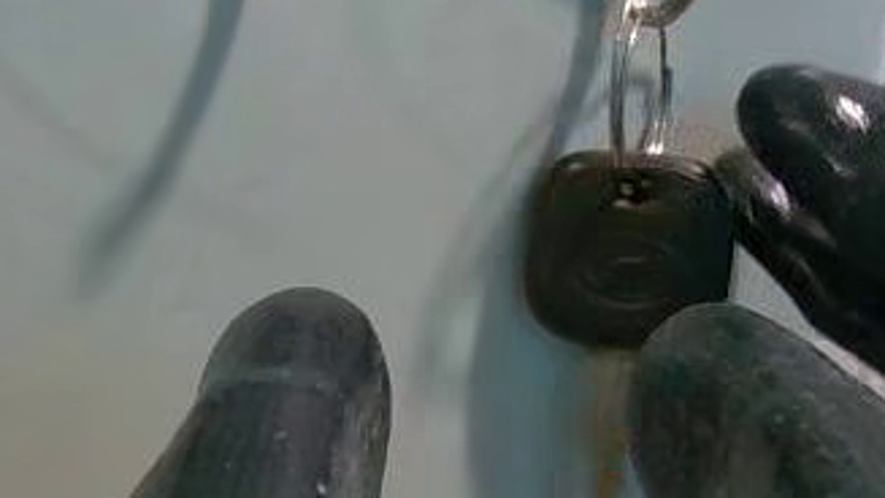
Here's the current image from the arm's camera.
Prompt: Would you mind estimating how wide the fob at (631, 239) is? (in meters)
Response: Maybe 0.034 m.

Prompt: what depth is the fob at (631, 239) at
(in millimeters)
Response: 180 mm from the camera.

